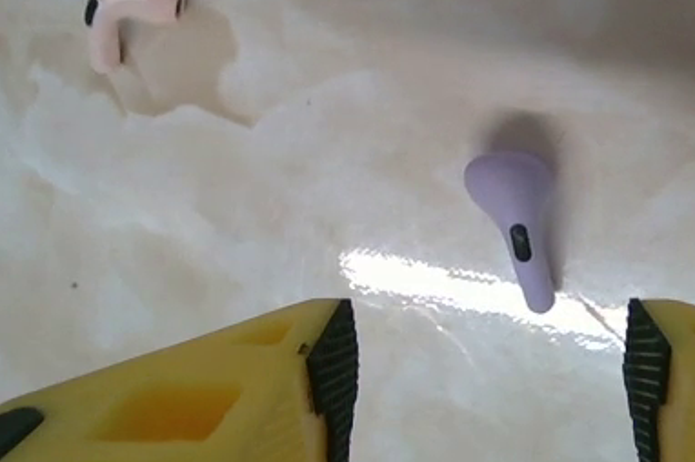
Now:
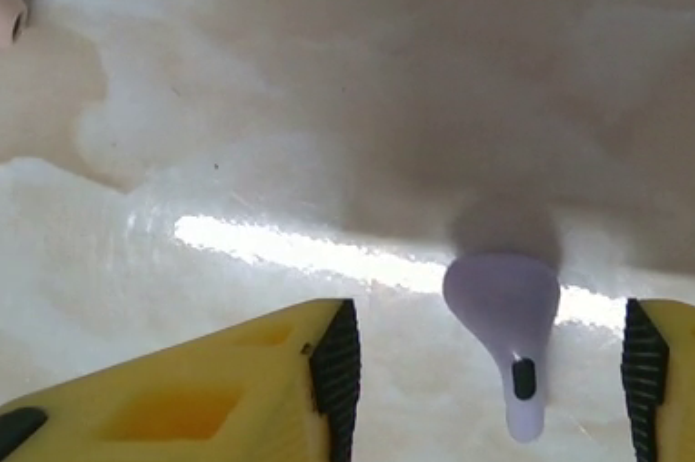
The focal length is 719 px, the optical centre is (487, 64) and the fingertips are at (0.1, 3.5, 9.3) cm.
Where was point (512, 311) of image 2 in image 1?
[514, 194]
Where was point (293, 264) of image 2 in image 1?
[364, 175]
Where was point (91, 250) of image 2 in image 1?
[229, 172]
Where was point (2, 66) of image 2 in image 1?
[171, 39]
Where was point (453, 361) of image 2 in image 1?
[481, 248]
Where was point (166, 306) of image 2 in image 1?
[279, 214]
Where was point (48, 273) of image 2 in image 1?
[200, 192]
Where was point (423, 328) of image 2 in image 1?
[458, 221]
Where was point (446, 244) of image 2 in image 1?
[469, 148]
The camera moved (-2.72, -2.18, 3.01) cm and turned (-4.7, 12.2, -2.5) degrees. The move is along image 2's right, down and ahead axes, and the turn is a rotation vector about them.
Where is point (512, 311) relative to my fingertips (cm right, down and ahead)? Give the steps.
In image 1: (514, 194)
Lens distortion: small
Corrected for the turn = (514, 194) rotated by (4.7, -12.2, 2.5) degrees = (356, 133)
Disparity in y = 133 - 311 = -178 px
Pixels from centre = 133 - 64 = 69 px
Depth = (focal length * move down - pixels from centre * move ahead) / disparity = (719 * (-2.18) - 69 * 3.01) / (-178) = (-1567.42 - 207.69) / (-178) = -1775.11 / (-178) = 10.0 cm
Right of the camera = (x - centre x) * depth / focal length = (512 - 487) * 10.0 / 719 = 0.3 cm
Down from the camera = (y - centre y) * depth / focal length = (311 - 64) * 10.0 / 719 = 3.4 cm
Offset = (right, down, depth) - fingertips = (0.3, 3.4, 10.0) - (0.1, 3.5, 9.3) = (0.2, -0.1, 0.7) cm
Would the fingertips close on that exact spot? maybe
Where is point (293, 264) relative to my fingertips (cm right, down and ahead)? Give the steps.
In image 1: (364, 175)
Lens distortion: small
Corrected for the turn = (364, 175) rotated by (4.7, -12.2, 2.5) degrees = (196, 111)
Disparity in y = 111 - 264 = -153 px
Pixels from centre = 111 - 64 = 47 px
Depth = (focal length * move down - pixels from centre * move ahead) / disparity = (719 * (-2.18) - 47 * 3.01) / (-153) = (-1567.42 - 141.47) / (-153) = -1708.89 / (-153) = 11.2 cm
Right of the camera = (x - centre x) * depth / focal length = (293 - 487) * 11.2 / 719 = -3.0 cm
Down from the camera = (y - centre y) * depth / focal length = (264 - 64) * 11.2 / 719 = 3.1 cm
Offset = (right, down, depth) - fingertips = (-3.0, 3.1, 11.2) - (0.1, 3.5, 9.3) = (-3.1, -0.4, 1.9) cm
Would the fingertips close on that exact spot? no
